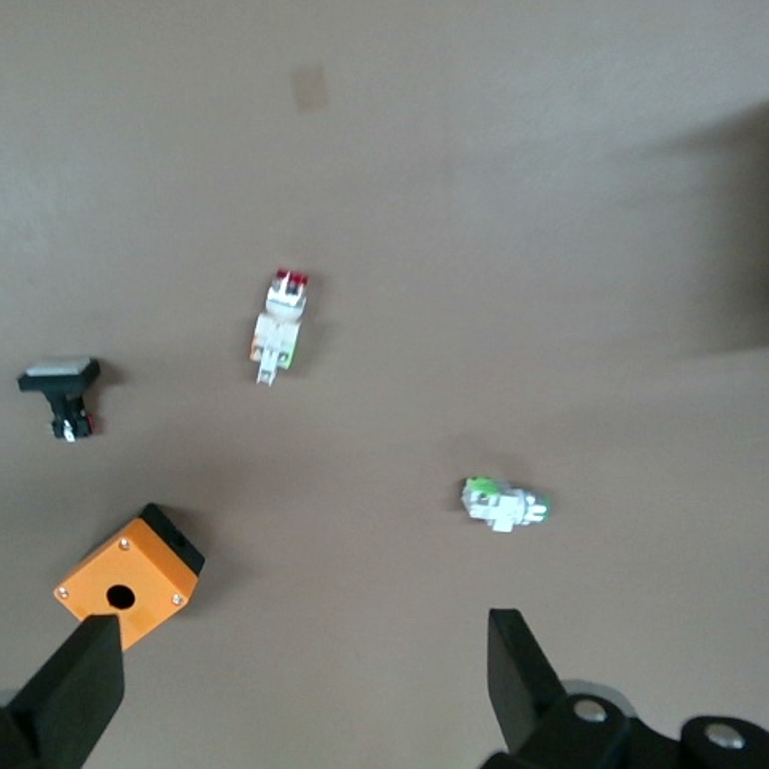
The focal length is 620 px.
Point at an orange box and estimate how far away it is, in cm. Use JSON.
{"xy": [130, 580], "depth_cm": 45.9}
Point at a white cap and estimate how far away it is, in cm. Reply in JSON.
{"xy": [63, 393], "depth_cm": 46.1}
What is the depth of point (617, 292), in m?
0.48
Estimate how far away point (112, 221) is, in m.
0.46
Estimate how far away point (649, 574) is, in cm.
53.6
